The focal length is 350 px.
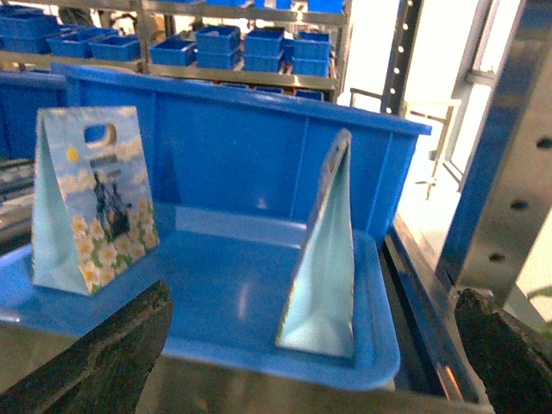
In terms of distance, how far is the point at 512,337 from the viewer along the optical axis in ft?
0.254

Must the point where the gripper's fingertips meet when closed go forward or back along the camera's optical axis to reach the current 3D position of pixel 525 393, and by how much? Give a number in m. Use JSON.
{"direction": "back", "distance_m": 0.027}

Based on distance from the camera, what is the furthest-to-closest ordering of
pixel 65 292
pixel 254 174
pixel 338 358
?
pixel 254 174
pixel 65 292
pixel 338 358

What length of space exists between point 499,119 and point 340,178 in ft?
0.486

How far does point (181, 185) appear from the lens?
0.459 meters

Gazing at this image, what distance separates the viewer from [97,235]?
12.12 inches

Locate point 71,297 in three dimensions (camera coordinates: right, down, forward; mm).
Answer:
(-184, 74, 300)

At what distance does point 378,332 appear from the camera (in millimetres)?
241

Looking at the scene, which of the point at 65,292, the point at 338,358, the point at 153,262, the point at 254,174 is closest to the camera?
the point at 338,358

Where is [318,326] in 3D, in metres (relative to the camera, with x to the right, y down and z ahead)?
(0.028, 0.083, 0.252)

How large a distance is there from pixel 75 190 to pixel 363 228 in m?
0.327

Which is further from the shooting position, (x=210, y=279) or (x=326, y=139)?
(x=326, y=139)

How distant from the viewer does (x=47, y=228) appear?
29.2 cm

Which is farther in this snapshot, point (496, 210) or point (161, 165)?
point (161, 165)

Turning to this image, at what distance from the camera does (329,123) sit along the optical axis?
407mm

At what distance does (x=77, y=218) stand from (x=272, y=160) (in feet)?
0.750

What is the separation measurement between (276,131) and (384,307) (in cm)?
24.4

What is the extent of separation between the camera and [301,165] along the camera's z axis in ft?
1.405

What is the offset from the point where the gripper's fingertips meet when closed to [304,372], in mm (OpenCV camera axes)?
(5, 69, 97)

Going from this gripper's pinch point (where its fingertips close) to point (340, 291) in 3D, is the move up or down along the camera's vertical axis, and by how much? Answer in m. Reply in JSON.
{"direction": "down", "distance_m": 0.031}

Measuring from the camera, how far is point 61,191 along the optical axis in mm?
270

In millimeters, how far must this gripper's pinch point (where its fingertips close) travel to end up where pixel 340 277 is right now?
139

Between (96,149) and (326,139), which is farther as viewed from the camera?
(326,139)

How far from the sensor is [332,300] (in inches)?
9.59

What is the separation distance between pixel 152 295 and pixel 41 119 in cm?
24.0

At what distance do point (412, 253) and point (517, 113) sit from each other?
0.194 m

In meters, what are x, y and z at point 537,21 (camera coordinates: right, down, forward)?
(0.173, -0.129, 0.228)
